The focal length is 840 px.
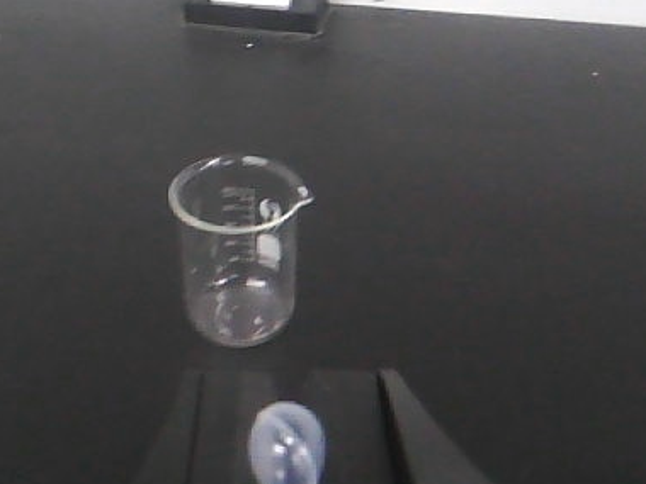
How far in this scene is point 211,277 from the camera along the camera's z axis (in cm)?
46.6

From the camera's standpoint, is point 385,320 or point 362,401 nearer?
point 362,401

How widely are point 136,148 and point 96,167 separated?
0.132ft

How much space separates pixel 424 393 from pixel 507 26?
1.773 feet

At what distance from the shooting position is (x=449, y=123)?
727mm

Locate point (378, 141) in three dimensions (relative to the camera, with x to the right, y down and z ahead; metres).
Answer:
(0.046, -0.084, 0.697)

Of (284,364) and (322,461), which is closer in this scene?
(322,461)

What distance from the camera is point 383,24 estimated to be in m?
0.89

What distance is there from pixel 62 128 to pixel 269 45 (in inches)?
9.68

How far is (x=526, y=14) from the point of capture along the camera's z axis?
0.91 meters

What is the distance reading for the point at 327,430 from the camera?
0.11 metres

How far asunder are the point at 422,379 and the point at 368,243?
130mm

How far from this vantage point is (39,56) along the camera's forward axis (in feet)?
2.62

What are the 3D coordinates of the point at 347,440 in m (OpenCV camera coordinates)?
(0.003, 0.025, 0.106)

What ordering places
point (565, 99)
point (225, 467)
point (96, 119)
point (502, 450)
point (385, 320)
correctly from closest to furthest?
point (225, 467)
point (502, 450)
point (385, 320)
point (96, 119)
point (565, 99)

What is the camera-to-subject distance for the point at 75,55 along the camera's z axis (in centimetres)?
80.4

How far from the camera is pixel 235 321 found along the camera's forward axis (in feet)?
1.58

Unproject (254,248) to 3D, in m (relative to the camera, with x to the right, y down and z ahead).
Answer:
(-0.037, 0.004, 0.452)

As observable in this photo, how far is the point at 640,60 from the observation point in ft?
2.74

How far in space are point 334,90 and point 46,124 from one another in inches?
10.11

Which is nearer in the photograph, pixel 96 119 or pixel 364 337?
pixel 364 337

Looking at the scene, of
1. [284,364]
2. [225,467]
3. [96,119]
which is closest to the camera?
[225,467]

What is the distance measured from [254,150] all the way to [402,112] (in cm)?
14.4
